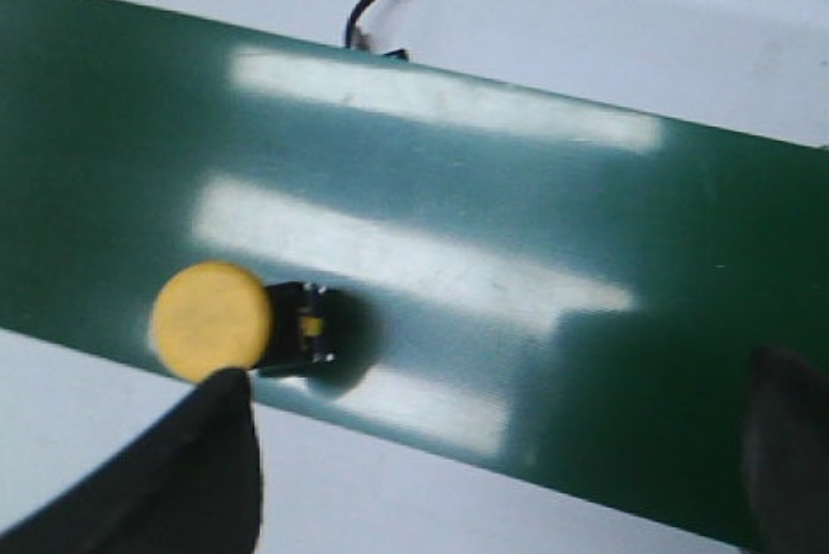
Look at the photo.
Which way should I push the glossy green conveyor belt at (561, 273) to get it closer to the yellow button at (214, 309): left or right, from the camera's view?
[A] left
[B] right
[A]

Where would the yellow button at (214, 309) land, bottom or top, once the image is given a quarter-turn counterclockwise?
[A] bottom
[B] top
[A]

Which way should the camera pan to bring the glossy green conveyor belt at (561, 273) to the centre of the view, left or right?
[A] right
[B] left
[A]

